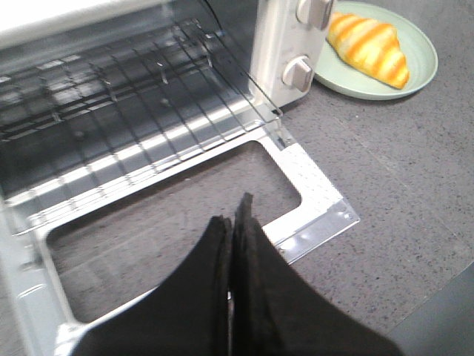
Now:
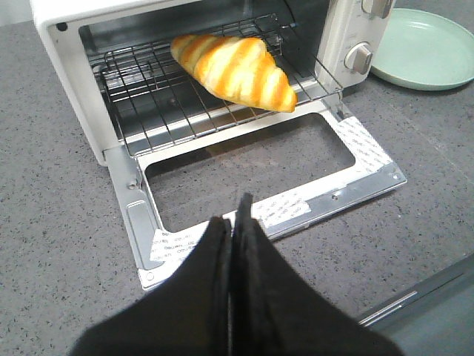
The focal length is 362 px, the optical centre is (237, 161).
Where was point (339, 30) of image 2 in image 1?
[273, 47]
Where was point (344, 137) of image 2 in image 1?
[288, 170]
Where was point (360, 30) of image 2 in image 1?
[297, 43]
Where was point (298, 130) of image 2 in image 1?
[236, 158]
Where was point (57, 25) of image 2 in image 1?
out of view
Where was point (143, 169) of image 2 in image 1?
[40, 239]
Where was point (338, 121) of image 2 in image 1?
[280, 149]
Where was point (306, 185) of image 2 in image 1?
hidden
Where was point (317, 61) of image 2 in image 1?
[250, 79]
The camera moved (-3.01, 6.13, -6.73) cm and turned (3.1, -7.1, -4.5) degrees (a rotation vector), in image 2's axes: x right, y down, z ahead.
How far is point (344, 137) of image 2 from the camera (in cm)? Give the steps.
In image 1: (288, 170)
Lens distortion: small
With the camera's turn undone = (288, 170) rotated by (-3.1, 7.1, 4.5) degrees = (333, 196)
Parallax in y = 196 - 137 = 59 px
Pixels from centre = 196 - 161 = 35 px
Depth = (focal length · move down - pixels from centre · move ahead) / parallax = (362 · 6.13 - 35 · (-6.73)) / 59 = (2219.06 - (-235.55)) / 59 = 2454.61 / 59 = 41.6 cm
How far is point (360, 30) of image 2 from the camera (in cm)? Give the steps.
In image 1: (297, 43)
Lens distortion: small
With the camera's turn undone = (297, 43) rotated by (-3.1, 7.1, 4.5) degrees = (351, 68)
Parallax in y = 68 - 30 = 38 px
Pixels from centre = 68 - 161 = -93 px
Depth = (focal length · move down - pixels from centre · move ahead) / parallax = (362 · 6.13 - (-93) · (-6.73)) / 38 = (2219.06 - 625.89) / 38 = 1593.17 / 38 = 41.9 cm
